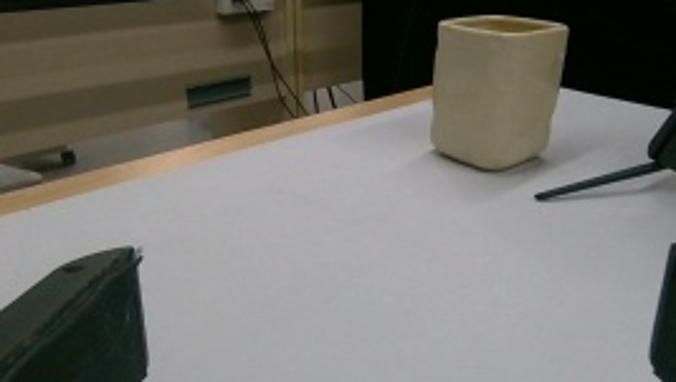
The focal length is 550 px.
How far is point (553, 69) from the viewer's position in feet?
1.415

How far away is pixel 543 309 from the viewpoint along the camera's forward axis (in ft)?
0.915

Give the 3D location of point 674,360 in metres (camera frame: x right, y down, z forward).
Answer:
(0.057, 0.028, 0.090)

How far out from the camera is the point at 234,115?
1.786 meters

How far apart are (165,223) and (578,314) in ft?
0.853

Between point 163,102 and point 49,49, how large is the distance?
0.312 m

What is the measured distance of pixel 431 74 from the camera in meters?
1.459

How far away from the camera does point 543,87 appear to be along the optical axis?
430 mm

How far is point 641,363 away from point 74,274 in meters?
0.247

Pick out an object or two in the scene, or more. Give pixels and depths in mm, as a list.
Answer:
- cup (497, 89): 413 mm

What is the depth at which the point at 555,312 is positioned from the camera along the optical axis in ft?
0.910

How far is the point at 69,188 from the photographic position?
0.475 m

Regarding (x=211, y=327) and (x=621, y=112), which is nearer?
(x=211, y=327)

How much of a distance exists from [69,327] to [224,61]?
1.603 m

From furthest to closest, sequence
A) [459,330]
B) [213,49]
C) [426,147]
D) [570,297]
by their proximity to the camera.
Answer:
[213,49], [426,147], [570,297], [459,330]

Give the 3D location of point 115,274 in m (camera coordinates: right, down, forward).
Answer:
(-0.034, 0.013, 0.084)

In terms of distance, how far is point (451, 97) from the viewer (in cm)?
44.1

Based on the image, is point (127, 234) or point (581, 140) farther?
point (581, 140)
